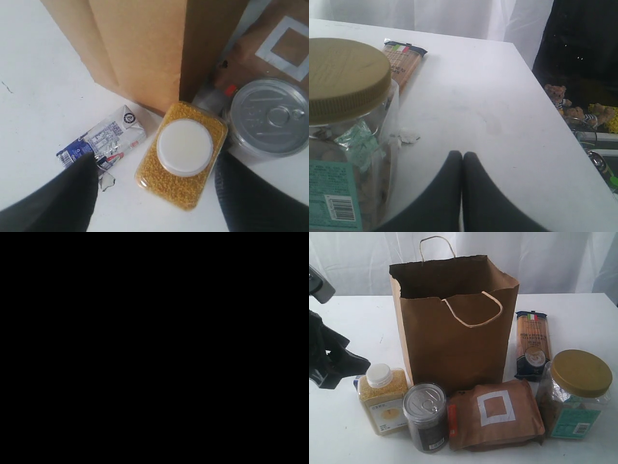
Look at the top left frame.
Fingertips: closer than 40 centimetres to the small torn scrap at 106,179?
yep

Are the gripper and the blue-white carton at 104,140 aligned to within 4 centimetres?
nope

how far left or right do the fingers have to go to be in line with the can at 268,118
Roughly 10.2 centimetres to the right.

left or right for the bottle at 182,154
Pretty sure it's right.

